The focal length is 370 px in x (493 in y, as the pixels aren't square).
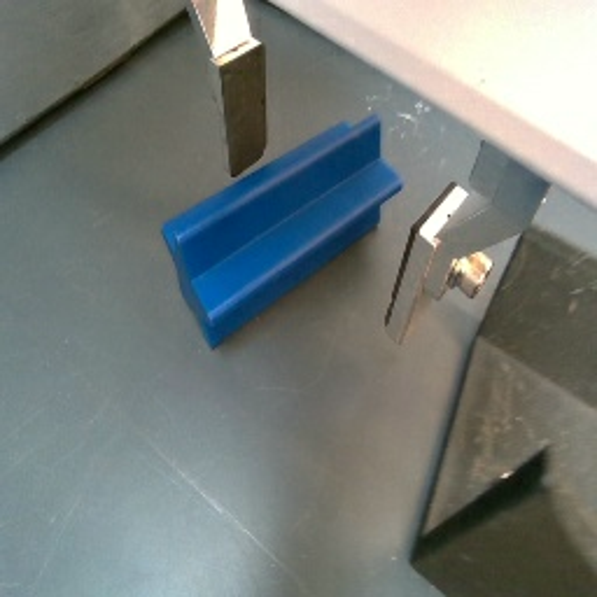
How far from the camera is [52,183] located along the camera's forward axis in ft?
0.641

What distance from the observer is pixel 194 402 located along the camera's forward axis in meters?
0.145

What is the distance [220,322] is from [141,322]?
0.039 metres

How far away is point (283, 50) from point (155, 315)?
185 millimetres

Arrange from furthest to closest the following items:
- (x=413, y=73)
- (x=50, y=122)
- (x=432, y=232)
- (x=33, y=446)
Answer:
1. (x=50, y=122)
2. (x=33, y=446)
3. (x=432, y=232)
4. (x=413, y=73)

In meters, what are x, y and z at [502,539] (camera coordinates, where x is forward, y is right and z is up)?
(0.079, 0.046, -0.039)

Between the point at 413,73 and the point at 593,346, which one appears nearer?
the point at 413,73

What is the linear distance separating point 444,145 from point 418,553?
0.591 ft

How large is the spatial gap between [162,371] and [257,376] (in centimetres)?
3.9

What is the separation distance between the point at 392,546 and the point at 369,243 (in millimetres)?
106

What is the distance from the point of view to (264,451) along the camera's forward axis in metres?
0.138

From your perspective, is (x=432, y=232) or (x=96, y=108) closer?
(x=432, y=232)

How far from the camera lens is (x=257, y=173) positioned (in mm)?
145

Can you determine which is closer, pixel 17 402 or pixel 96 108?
pixel 17 402

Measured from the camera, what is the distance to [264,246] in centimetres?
14.6

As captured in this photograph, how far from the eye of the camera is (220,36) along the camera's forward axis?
122 mm

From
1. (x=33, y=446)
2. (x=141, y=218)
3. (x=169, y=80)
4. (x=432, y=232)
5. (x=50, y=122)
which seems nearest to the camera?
(x=432, y=232)

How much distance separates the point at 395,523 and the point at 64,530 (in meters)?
0.114

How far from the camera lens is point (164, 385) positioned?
14.7 cm

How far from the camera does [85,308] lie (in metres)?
0.162

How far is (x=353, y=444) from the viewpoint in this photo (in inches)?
5.52

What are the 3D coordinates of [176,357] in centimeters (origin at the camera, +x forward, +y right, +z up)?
(15.3, -4.8, -1.8)

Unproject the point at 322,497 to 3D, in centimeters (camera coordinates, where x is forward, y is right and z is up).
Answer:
(13.1, 1.1, -5.3)
